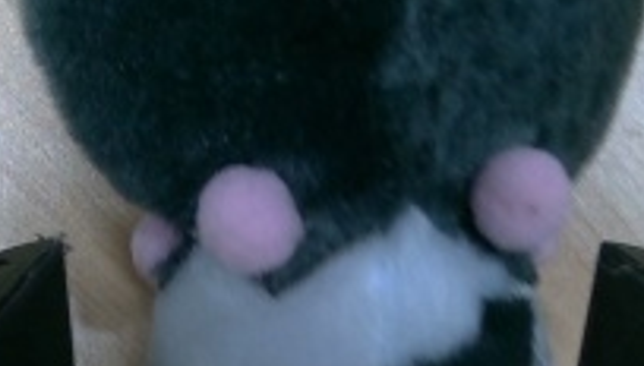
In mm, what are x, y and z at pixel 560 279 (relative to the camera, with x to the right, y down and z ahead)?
(40, 17, 120)

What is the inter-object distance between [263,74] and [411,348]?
0.026m

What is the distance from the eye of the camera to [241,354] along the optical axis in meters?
0.060

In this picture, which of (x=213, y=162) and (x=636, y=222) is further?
(x=636, y=222)

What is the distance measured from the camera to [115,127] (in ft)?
0.205

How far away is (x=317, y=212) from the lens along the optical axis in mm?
59

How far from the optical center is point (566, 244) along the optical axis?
4.69 inches

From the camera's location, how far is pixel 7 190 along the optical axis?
108 millimetres

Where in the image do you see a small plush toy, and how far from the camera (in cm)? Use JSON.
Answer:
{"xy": [342, 194], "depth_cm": 5.9}

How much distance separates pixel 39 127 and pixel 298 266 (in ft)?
0.220

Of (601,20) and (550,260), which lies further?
(550,260)

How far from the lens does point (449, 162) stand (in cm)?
6.0

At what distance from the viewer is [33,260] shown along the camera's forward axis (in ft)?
0.269

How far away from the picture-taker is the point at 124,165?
2.50 inches

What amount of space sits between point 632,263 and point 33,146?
0.089 meters

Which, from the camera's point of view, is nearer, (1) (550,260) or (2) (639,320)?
(2) (639,320)

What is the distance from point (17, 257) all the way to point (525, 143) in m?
0.062

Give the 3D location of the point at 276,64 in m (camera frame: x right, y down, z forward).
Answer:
(-0.004, -0.010, 0.058)
